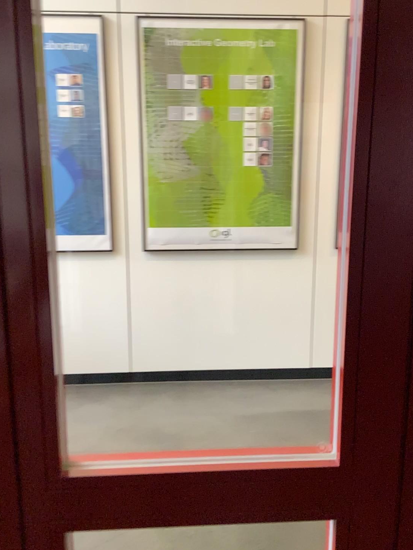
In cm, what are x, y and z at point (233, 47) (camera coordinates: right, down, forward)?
(15, -126, 327)

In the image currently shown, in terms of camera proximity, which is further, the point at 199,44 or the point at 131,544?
the point at 199,44

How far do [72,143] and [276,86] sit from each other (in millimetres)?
1209

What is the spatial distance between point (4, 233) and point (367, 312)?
1.64 feet

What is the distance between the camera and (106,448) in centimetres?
291

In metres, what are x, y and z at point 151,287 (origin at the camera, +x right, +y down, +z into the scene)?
(-0.31, 0.07, 3.42)

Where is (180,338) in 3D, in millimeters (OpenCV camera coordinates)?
(-159, 386, 3705)

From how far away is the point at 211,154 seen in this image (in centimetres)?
341

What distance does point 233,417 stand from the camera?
10.9 feet

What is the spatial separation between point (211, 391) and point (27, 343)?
2897 mm

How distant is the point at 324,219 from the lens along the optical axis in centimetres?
364

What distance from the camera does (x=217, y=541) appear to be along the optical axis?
2331mm

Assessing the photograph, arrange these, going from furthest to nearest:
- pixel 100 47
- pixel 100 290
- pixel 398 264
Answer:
pixel 100 290 > pixel 100 47 > pixel 398 264

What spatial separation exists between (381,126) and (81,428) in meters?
2.77

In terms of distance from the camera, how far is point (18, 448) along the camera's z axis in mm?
878

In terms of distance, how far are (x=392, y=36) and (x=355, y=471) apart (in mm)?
616

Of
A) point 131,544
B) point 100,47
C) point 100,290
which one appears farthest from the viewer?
point 100,290

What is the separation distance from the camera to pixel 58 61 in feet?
10.8

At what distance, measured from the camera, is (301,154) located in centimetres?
347

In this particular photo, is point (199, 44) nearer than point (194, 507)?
No

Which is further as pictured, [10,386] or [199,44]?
[199,44]

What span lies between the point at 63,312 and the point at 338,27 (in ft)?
7.45

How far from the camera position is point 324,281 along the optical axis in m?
3.72
